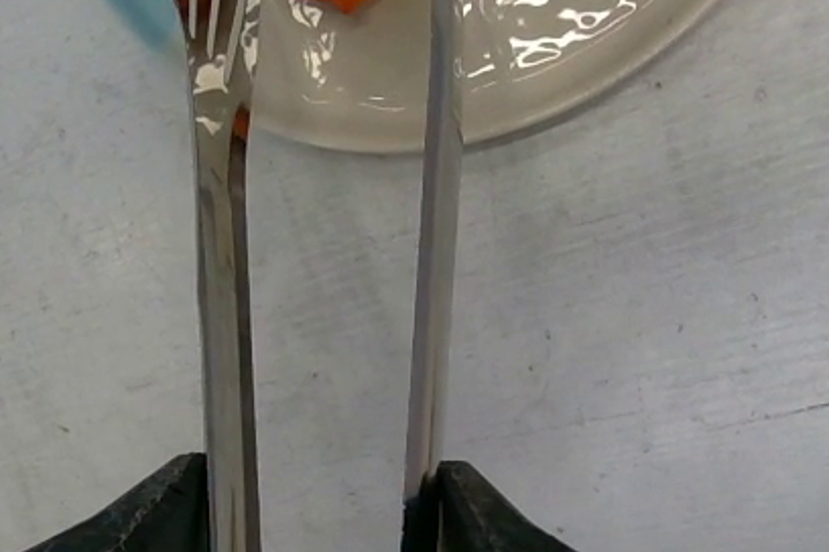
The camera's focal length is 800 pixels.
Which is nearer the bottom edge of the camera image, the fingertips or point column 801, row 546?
Point column 801, row 546.

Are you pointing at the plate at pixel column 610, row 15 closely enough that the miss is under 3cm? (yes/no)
No.

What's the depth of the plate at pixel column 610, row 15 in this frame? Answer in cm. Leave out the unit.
19.2

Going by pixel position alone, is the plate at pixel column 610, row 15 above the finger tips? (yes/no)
Yes.

